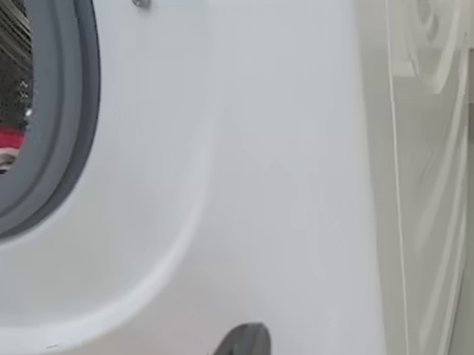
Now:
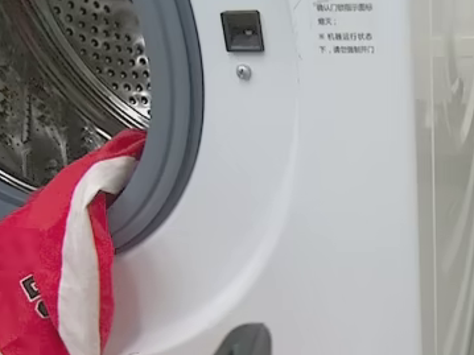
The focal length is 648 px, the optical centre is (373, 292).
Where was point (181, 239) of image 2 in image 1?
[91, 211]
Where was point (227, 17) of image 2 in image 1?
out of view
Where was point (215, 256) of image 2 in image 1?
[135, 232]
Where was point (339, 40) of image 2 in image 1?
out of view
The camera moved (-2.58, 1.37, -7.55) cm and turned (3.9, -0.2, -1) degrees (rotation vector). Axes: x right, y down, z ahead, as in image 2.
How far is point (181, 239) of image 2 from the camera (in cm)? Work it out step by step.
Same point in image 1: (91, 211)
Lens distortion: small
Without the rotation = (91, 211) rotated by (-3.9, 0.2, 1) degrees = (97, 251)
Shift in x = 97 - 181 = -84 px
Pixels from centre = 97 - 373 = -276 px
Depth = (focal length * move right - pixels from centre * move ahead) / shift = (648 * (-2.58) - (-276) * (-7.55)) / (-84) = (-1671.84 - 2083.8) / (-84) = -3755.64 / (-84) = 44.7 cm
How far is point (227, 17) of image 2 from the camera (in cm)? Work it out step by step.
Same point in image 1: out of view, so can't triangulate
Depth by eye ≈ 35.7 cm
